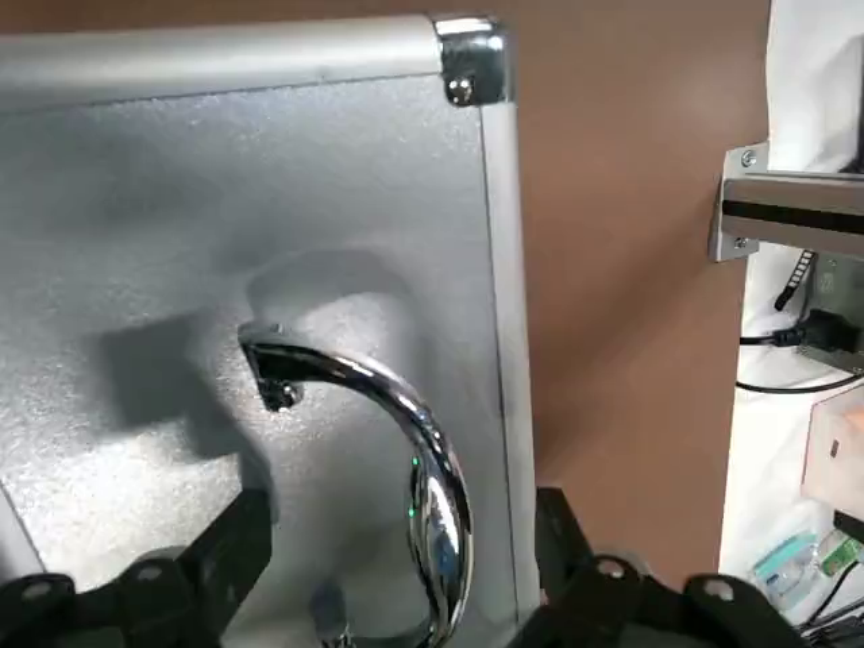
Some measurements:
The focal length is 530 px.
Input: Tell me the sideways offset of the folding metal handle @ (439,513) relative to the end effector.
Output: 10 mm right
